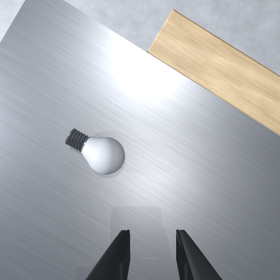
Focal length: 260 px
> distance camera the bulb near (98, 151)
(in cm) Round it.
Approximately 22cm.
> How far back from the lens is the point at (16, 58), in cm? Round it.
Approximately 25cm.
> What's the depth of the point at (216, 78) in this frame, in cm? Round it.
Approximately 25cm.
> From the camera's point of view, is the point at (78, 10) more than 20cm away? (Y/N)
Y.
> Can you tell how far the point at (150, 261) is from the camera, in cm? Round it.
Approximately 26cm.
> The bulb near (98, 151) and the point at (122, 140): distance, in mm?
Approximately 38mm.
